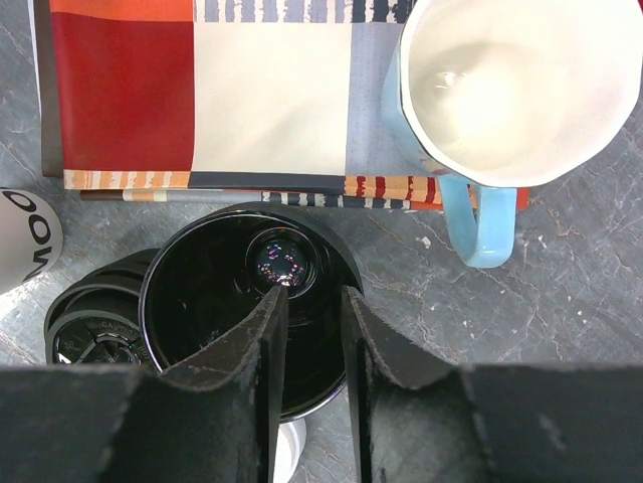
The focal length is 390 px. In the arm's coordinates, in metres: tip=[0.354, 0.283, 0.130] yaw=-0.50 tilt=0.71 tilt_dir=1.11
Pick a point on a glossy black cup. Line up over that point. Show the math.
Glossy black cup: pixel (211, 274)
Spot straight below the gripper: (320, 254)
Gap right in the picture ≈ -0.061 m
Gap up in the picture ≈ -0.008 m
Picture right, in the arm's axes = (cos(yaw), sin(yaw)) = (cos(-0.50), sin(-0.50)) = (0.878, -0.479)
Picture up, in the arm's axes = (-sin(yaw), cos(yaw)) = (0.479, 0.878)
Move = gap right · picture right + gap up · picture up = -0.061 · (0.878, -0.479) + (-0.008) · (0.479, 0.878) = (-0.057, 0.022) m
Goal = tip + move = (0.354, 0.283) + (-0.057, 0.022) = (0.297, 0.305) m
Length of the move = √((-0.057)² + 0.022²) = 0.061 m
Lined up to begin with (within 0.02 m)? 0.061 ≥ 0.02, so no
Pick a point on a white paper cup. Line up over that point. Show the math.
White paper cup: pixel (30, 225)
Spot straight below the gripper: (320, 254)
Gap right in the picture ≈ -0.179 m
Gap up in the picture ≈ 0.016 m
Picture right, in the arm's axes = (cos(yaw), sin(yaw)) = (cos(-0.50), sin(-0.50)) = (0.878, -0.479)
Picture up, in the arm's axes = (-sin(yaw), cos(yaw)) = (0.479, 0.878)
Move = gap right · picture right + gap up · picture up = -0.179 · (0.878, -0.479) + 0.016 · (0.479, 0.878) = (-0.149, 0.100) m
Goal = tip + move = (0.354, 0.283) + (-0.149, 0.100) = (0.205, 0.383) m
Length of the move = √((-0.149)² + 0.100²) = 0.179 m
Lined up to begin with (within 0.02 m)? 0.179 ≥ 0.02, so no
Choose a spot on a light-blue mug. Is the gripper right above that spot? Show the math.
Light-blue mug: pixel (498, 101)
Spot straight below the gripper: (320, 254)
Gap right in the picture ≈ 0.101 m
Gap up in the picture ≈ 0.087 m
Picture right, in the arm's axes = (cos(yaw), sin(yaw)) = (cos(-0.50), sin(-0.50)) = (0.878, -0.479)
Picture up, in the arm's axes = (-sin(yaw), cos(yaw)) = (0.479, 0.878)
Move = gap right · picture right + gap up · picture up = 0.101 · (0.878, -0.479) + 0.087 · (0.479, 0.878) = (0.130, 0.028) m
Goal = tip + move = (0.354, 0.283) + (0.130, 0.028) = (0.484, 0.311) m
Length of the move = √(0.130² + 0.028²) = 0.133 m
Lined up (within 0.02 m)? 0.133 ≥ 0.02, so no
